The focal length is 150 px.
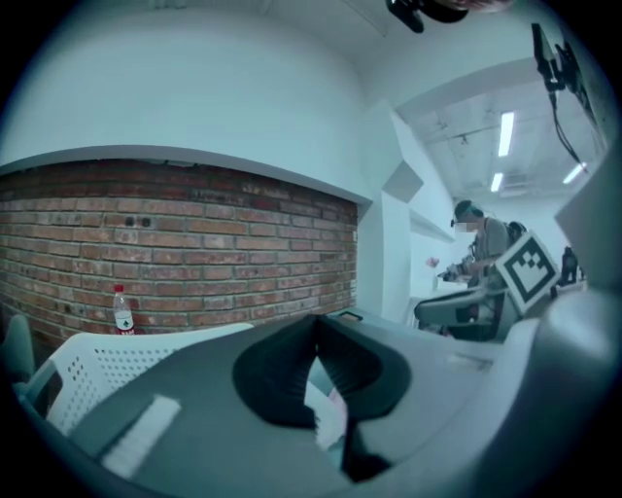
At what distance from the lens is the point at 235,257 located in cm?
54.0

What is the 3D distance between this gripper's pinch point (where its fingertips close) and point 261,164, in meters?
0.538

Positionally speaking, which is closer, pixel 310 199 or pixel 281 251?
pixel 281 251

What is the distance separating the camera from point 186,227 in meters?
0.436

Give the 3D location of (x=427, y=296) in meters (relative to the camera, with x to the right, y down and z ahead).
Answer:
(0.909, 0.409, 0.956)

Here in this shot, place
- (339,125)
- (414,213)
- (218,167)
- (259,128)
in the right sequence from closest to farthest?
1. (259,128)
2. (218,167)
3. (339,125)
4. (414,213)

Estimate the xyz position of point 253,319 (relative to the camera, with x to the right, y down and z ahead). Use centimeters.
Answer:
(-25.4, 32.1, 56.4)

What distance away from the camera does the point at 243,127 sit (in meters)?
0.414

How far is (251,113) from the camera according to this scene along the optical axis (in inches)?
16.71

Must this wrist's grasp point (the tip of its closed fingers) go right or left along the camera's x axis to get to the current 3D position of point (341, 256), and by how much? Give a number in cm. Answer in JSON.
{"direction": "right", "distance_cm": 16.5}

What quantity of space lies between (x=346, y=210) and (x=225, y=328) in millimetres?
843

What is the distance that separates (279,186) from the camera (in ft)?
2.122

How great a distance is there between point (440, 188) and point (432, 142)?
85.9cm

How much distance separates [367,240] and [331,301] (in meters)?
0.426

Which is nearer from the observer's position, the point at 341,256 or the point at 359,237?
the point at 341,256

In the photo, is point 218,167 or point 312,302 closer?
point 218,167

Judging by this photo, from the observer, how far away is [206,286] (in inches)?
18.58

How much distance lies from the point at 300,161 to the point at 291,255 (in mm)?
410

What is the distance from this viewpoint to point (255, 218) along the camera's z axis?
586mm

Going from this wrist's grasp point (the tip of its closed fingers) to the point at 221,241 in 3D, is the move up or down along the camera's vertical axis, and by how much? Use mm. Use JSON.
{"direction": "up", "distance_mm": 65}

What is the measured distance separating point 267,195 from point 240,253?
278 mm

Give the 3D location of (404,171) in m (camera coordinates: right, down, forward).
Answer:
(0.553, -0.439, 0.742)

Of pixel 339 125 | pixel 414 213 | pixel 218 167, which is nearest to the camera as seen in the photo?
pixel 218 167

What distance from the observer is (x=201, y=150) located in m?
0.350

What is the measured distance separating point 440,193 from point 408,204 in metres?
1.936

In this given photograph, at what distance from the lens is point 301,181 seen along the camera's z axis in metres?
0.619

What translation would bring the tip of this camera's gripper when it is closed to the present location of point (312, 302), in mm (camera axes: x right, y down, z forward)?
(-8, 251, 624)
